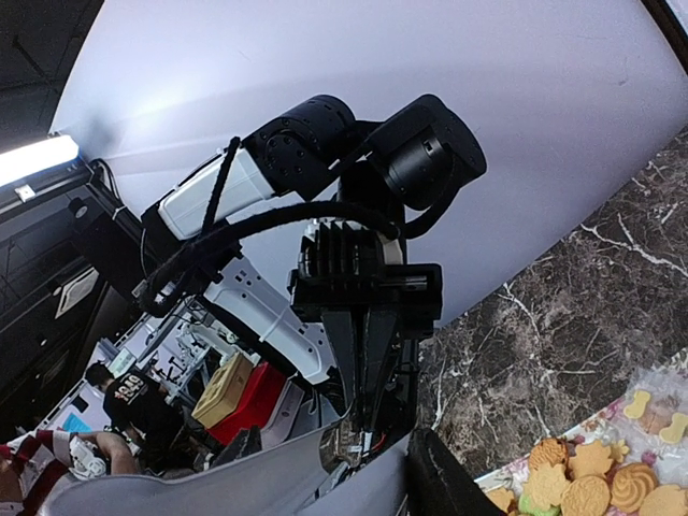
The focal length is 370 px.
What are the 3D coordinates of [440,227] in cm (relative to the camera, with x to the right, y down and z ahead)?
(17.9, -5.3, 60.4)

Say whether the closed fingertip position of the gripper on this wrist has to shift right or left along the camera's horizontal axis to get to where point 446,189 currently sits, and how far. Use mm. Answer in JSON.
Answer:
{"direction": "right", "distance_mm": 76}

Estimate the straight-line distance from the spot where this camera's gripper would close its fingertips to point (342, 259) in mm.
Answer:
81

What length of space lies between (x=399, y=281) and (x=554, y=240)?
0.477 meters

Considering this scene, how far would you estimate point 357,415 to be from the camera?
0.205 metres

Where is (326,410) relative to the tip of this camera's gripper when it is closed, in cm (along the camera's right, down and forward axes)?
(-1.6, 26.0, 62.4)

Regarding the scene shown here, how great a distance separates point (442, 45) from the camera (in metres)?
0.477

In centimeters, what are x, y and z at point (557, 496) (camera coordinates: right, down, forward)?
(18.4, 19.5, 22.1)

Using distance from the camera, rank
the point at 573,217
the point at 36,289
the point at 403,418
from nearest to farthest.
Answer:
the point at 403,418 → the point at 573,217 → the point at 36,289

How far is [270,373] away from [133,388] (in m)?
2.365

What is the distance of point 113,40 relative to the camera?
55.4 centimetres

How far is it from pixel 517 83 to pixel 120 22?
0.728m

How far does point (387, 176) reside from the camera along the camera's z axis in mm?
252

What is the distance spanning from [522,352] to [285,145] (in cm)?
38.0

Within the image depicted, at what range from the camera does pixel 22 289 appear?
10.621ft

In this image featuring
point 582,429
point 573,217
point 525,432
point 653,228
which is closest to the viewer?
point 582,429

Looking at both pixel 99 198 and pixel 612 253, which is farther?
pixel 99 198

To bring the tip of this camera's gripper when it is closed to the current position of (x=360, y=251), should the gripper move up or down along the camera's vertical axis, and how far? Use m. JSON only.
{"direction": "up", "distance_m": 0.055}

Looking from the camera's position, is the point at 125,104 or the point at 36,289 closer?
the point at 125,104

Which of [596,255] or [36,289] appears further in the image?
[36,289]

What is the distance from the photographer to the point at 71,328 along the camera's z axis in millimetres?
4339

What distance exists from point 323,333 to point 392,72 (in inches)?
15.72

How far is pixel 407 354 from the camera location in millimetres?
657

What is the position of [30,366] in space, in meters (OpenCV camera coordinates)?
(-4.006, 1.413, 3.576)

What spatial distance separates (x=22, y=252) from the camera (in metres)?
3.071

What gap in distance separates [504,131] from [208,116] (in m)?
0.502

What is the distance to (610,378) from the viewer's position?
0.283m
